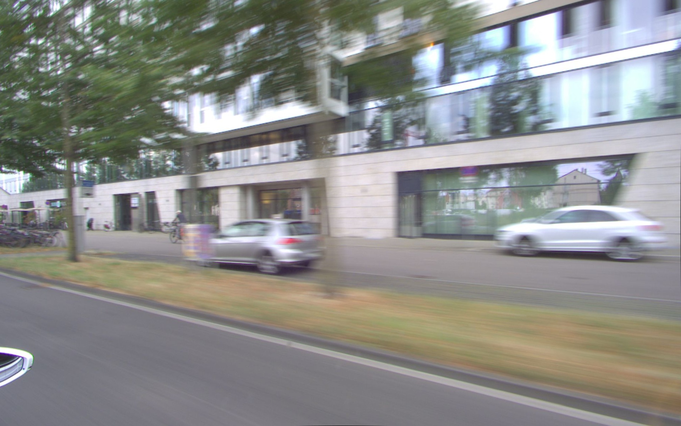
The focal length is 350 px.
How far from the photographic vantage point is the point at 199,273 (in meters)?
8.55

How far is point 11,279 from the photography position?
907 centimetres

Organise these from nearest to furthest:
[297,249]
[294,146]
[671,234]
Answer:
1. [297,249]
2. [671,234]
3. [294,146]

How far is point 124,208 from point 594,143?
130 feet

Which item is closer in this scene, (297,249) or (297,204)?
(297,249)

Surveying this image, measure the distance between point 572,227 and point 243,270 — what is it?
33.4 feet

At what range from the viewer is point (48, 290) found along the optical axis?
7608mm

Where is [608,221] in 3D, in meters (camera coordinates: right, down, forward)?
(8.63, 0.07, 11.24)

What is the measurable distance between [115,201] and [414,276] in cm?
3763

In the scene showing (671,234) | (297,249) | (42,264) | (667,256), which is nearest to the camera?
(297,249)

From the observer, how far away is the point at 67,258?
11229mm

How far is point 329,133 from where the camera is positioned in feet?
19.5

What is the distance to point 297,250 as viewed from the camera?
905cm

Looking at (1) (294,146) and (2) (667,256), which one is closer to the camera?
(2) (667,256)

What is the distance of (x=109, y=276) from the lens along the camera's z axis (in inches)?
321

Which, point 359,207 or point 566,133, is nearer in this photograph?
point 566,133

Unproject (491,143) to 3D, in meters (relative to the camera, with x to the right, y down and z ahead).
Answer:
(7.17, -3.47, 16.54)

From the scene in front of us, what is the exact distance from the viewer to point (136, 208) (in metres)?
32.7

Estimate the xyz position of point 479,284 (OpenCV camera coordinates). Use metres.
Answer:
(3.11, 1.40, 7.80)

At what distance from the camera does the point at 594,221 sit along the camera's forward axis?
38.8 feet

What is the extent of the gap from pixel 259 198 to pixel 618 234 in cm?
2338

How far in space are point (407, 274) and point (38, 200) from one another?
57.9 m

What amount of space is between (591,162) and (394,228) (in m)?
9.35
